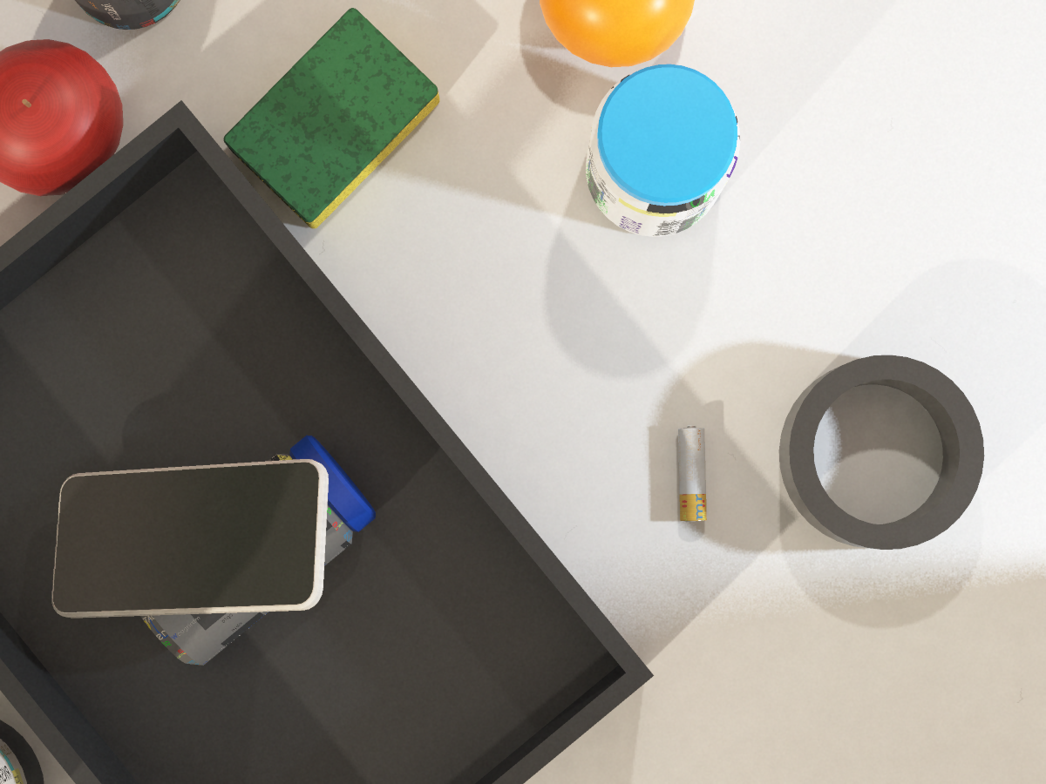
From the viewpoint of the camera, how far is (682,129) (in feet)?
3.707

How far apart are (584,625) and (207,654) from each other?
0.202m

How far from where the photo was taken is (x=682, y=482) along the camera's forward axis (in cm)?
123.0

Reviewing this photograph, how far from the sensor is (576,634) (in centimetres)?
123.4

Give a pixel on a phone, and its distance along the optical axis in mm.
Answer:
(192, 540), 1164 mm

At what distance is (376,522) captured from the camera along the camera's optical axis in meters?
1.238

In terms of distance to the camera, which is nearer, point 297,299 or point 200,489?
point 200,489

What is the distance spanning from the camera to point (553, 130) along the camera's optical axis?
4.108 ft

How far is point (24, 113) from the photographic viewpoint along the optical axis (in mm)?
1176

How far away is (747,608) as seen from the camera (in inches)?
48.74

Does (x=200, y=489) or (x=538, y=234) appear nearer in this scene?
(x=200, y=489)

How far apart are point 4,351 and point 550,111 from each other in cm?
32.3

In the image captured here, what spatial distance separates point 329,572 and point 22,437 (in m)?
0.181

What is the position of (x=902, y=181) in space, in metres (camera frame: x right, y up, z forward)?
(0.207, 0.115, 1.250)

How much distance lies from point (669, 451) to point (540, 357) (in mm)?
86

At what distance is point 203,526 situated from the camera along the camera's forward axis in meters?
1.163

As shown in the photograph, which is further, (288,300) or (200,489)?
(288,300)

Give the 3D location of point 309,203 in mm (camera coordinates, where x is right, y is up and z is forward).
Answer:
(-113, 100, 1216)
